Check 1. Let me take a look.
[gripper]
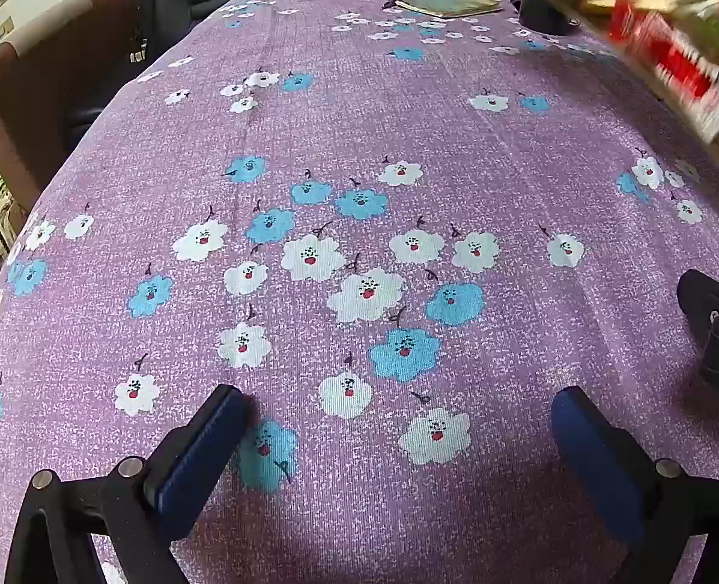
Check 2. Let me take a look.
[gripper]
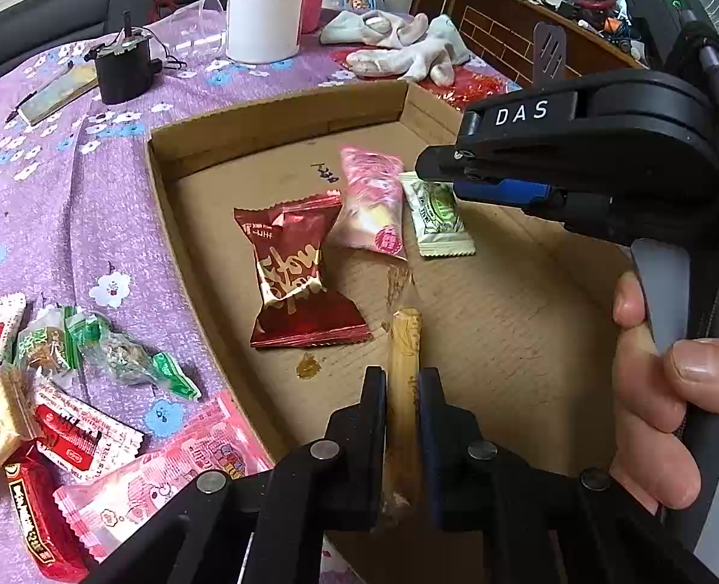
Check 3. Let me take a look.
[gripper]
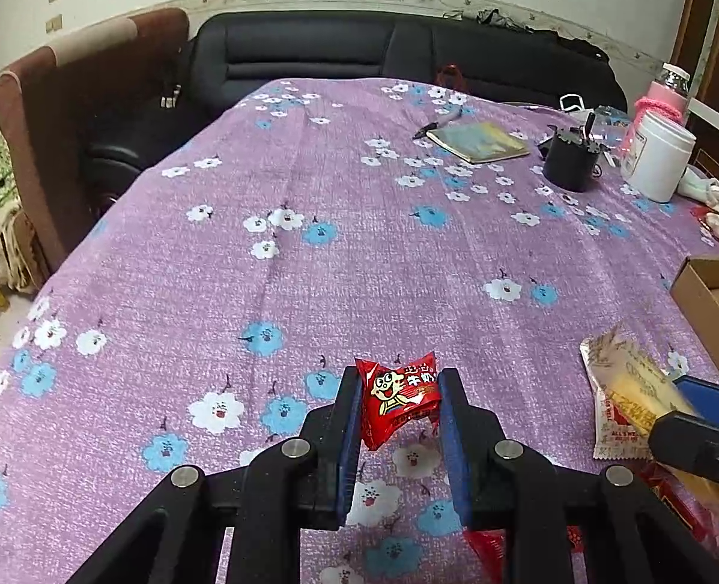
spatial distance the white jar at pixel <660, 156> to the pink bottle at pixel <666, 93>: 15.1 cm
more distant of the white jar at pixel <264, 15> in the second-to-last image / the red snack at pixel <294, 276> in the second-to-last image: The white jar
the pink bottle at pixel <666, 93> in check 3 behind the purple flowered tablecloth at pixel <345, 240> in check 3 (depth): 8.7 cm
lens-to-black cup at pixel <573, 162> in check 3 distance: 33.0 cm
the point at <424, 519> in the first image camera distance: 9.3 cm
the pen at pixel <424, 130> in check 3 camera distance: 41.2 cm
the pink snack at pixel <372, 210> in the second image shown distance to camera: 19.1 cm
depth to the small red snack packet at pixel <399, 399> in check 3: 11.0 cm
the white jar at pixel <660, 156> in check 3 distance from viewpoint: 32.5 cm
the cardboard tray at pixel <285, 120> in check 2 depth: 23.2 cm
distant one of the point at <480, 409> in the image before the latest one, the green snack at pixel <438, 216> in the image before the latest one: The green snack at pixel <438, 216> in the image before the latest one
